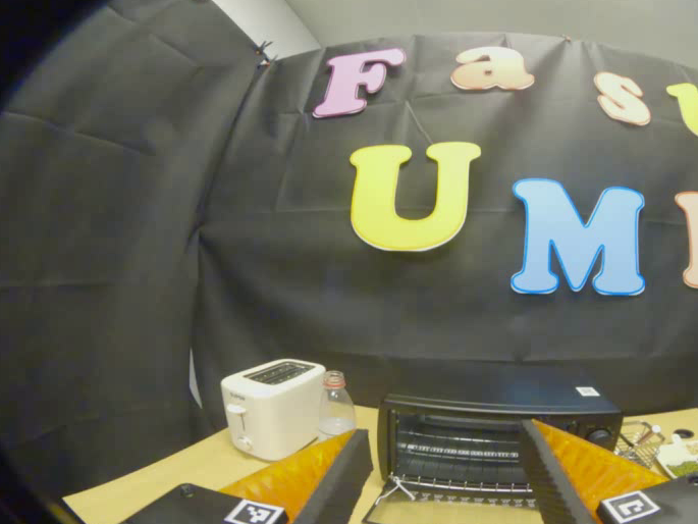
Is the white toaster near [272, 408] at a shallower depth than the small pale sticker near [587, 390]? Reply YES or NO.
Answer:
NO
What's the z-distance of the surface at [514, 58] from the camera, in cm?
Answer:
77 cm
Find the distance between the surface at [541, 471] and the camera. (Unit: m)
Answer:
0.08 m
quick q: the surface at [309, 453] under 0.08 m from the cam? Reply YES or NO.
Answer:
NO
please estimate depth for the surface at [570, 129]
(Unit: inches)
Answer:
26 in
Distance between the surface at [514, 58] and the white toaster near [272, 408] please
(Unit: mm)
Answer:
1258 mm
